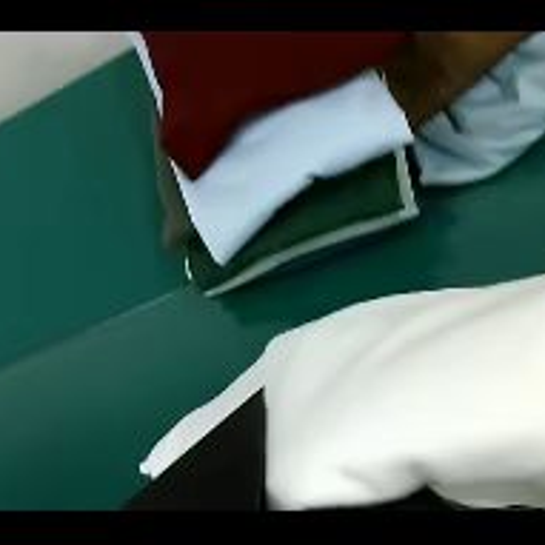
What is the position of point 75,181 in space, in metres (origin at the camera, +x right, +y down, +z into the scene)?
(-0.199, -0.093, 0.662)

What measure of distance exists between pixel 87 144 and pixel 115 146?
0.036 metres

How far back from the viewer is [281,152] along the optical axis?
0.469m

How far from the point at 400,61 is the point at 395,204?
0.334ft

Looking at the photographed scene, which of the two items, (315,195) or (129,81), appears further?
(129,81)

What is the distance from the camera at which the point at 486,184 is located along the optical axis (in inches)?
21.69

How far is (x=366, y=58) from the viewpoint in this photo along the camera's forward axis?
0.459m

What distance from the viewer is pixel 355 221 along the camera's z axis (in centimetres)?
49.8

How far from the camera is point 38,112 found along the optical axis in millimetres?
713

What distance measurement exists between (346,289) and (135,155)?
0.256 metres

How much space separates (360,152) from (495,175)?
0.150 meters

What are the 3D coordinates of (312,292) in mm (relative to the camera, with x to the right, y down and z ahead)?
(34, 17, 558)

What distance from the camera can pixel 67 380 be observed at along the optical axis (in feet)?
1.986

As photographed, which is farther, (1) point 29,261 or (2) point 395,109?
(1) point 29,261

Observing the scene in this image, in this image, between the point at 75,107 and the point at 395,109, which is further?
the point at 75,107

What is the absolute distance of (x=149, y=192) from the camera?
2.060ft

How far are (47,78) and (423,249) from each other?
442mm

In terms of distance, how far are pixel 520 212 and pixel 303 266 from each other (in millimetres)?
179

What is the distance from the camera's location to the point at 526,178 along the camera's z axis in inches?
21.37

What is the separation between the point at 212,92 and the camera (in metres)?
0.474

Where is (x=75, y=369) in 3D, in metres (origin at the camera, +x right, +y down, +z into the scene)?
(-0.186, 0.092, 0.607)
